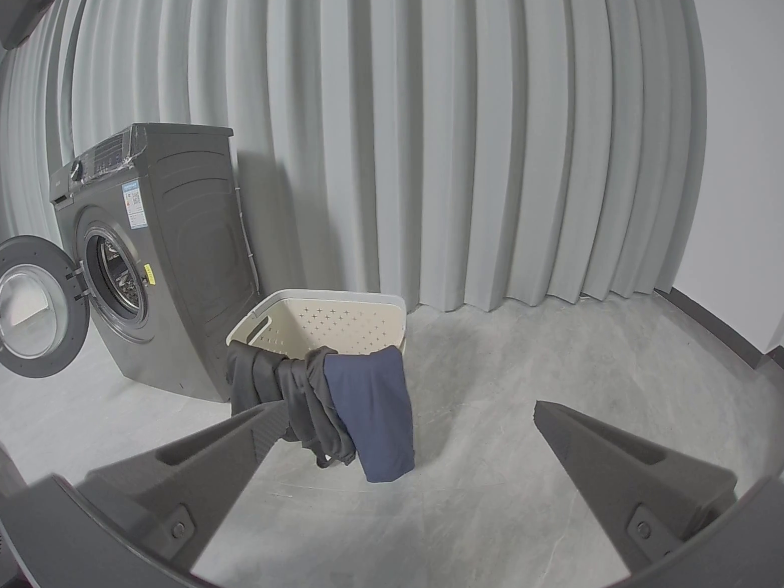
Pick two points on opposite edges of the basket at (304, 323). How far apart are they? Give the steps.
Real size ≈ 40.6 cm
Edge pixels: (239, 322), (405, 327)
Apparent size = √((405 − 239)² + (327 − 322)²) = 166 px
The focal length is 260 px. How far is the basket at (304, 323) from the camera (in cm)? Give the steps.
Depth = focal length × real size / apparent size = 260 × 40.6 / 166 = 63.6 cm
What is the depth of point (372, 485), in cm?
51.0
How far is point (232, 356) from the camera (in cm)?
44.5
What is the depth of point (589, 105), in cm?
83.2
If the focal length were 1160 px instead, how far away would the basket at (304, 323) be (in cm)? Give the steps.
Depth = focal length × real size / apparent size = 1160 × 40.6 / 166 = 283.7 cm
